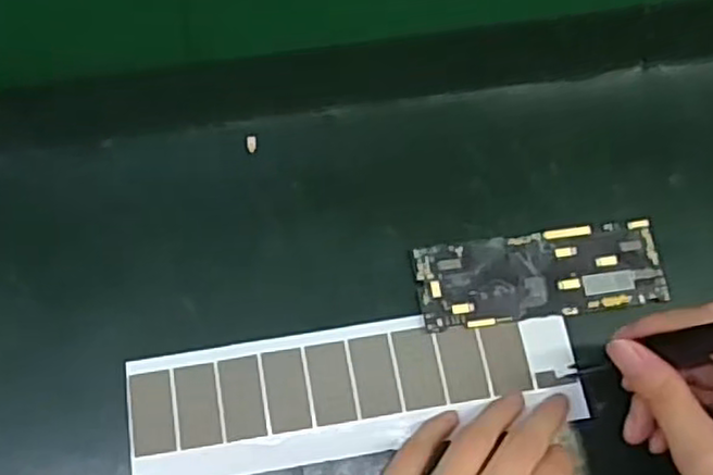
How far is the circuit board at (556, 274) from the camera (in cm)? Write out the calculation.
Edge pixels: (417, 294), (660, 258)
True size: about 12.5 cm
Apparent size = sqrt((660 - 417)^2 + (294 - 258)^2) = 246 px
Focal length: about 750 px
Distance = focal length * true size / apparent size = 750 * 12.5 / 246 = 38.1 cm
